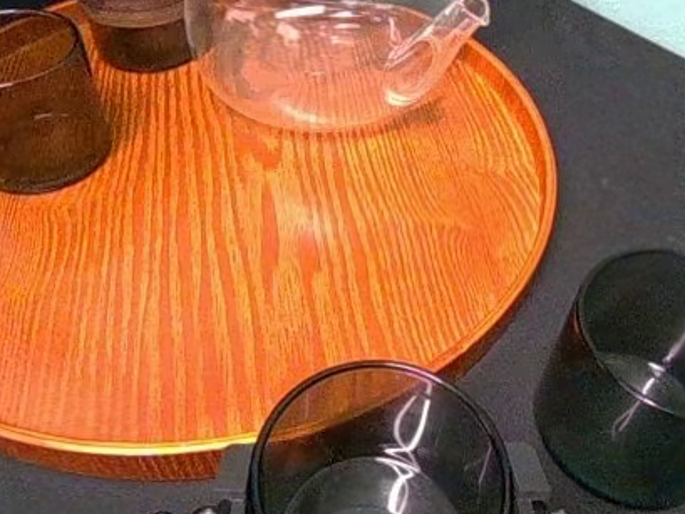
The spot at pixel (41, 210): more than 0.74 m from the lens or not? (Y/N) N.
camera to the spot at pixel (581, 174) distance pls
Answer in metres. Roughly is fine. 0.33
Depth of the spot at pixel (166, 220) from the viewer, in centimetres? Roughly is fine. 30
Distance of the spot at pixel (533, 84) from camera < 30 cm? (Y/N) N.
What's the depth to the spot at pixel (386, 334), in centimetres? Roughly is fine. 26
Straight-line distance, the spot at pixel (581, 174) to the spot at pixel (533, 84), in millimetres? 82
